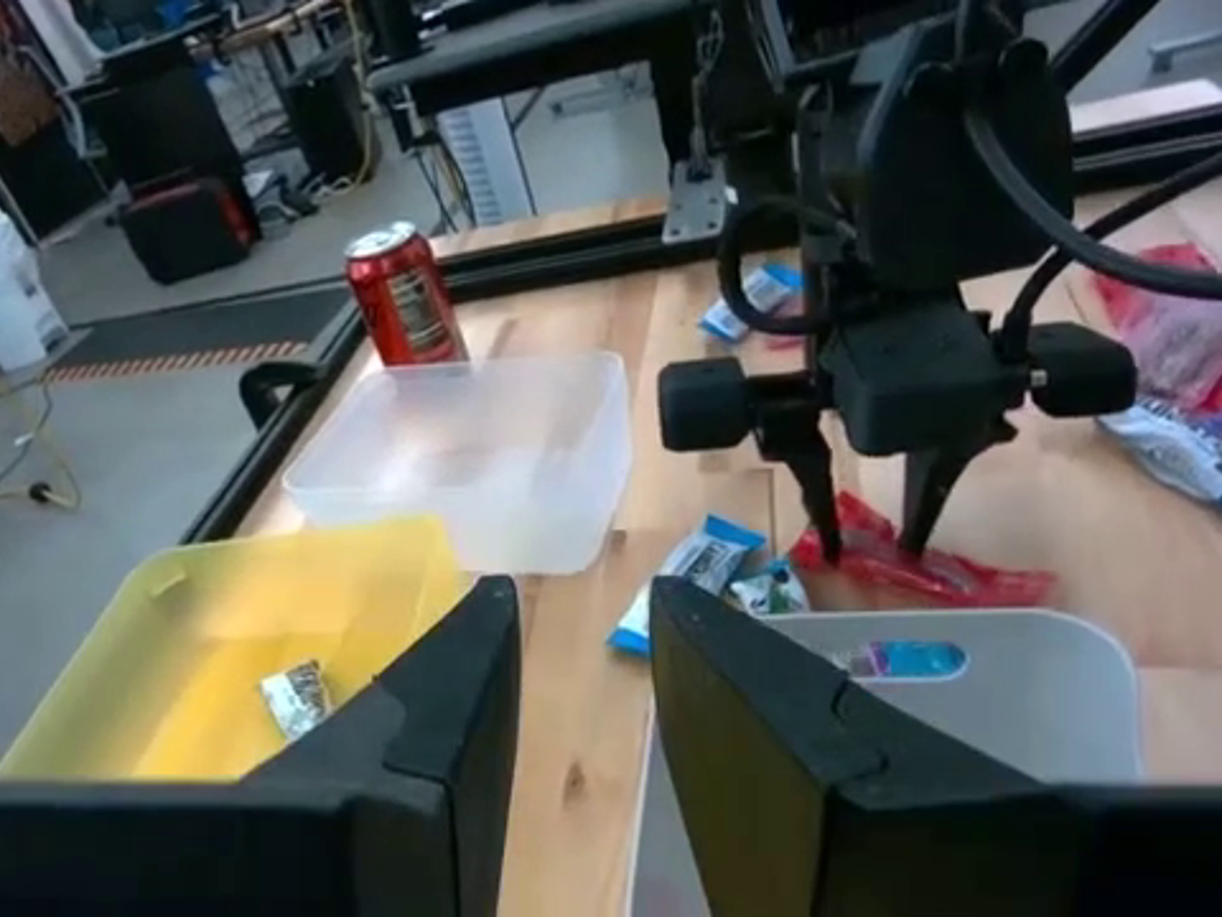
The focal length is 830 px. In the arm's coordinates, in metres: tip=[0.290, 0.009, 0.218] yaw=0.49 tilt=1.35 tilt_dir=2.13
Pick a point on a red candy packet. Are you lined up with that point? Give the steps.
Red candy packet: pixel (953, 582)
Spot straight below the gripper: below the picture
Offset right in the picture ≈ 0.135 m
Offset up in the picture ≈ 0.196 m
Picture right, in the arm's axes = (cos(yaw), sin(yaw)) = (cos(0.49), sin(0.49)) = (0.882, 0.471)
Picture up, in the arm's axes = (-sin(yaw), cos(yaw)) = (-0.471, 0.882)
Move = offset right · picture right + offset up · picture up = 0.135 · (0.882, 0.471) + 0.196 · (-0.471, 0.882) = (0.027, 0.236) m
Target = tip + move = (0.290, 0.009) + (0.027, 0.236) = (0.317, 0.245) m
Length of the move = √(0.027² + 0.236²) = 0.238 m
Lined up (within 0.02 m)? 0.238 ≥ 0.02, so no
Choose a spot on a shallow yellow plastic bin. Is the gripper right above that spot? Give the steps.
Shallow yellow plastic bin: pixel (235, 610)
Spot straight below the gripper: below the picture
Offset right in the picture ≈ -0.229 m
Offset up in the picture ≈ 0.266 m
Picture right, in the arm's axes = (cos(yaw), sin(yaw)) = (cos(0.49), sin(0.49)) = (0.882, 0.471)
Picture up, in the arm's axes = (-sin(yaw), cos(yaw)) = (-0.471, 0.882)
Move = offset right · picture right + offset up · picture up = -0.229 · (0.882, 0.471) + 0.266 · (-0.471, 0.882) = (-0.327, 0.127) m
Target = tip + move = (0.290, 0.009) + (-0.327, 0.127) = (-0.037, 0.136) m
Length of the move = √((-0.327)² + 0.127²) = 0.351 m
Lined up (within 0.02 m)? 0.351 ≥ 0.02, so no
